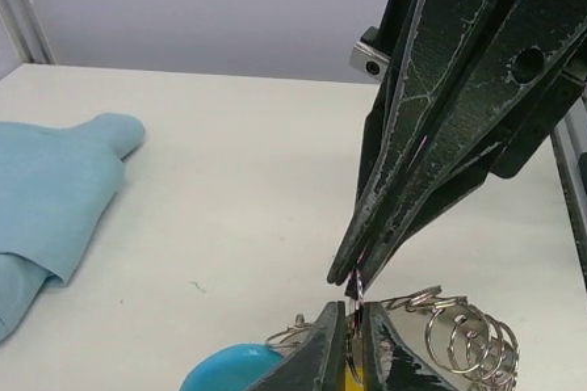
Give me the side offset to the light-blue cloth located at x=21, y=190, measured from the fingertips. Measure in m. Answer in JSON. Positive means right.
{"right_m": -0.280}
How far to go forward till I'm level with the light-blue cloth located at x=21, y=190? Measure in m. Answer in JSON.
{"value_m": 0.227}
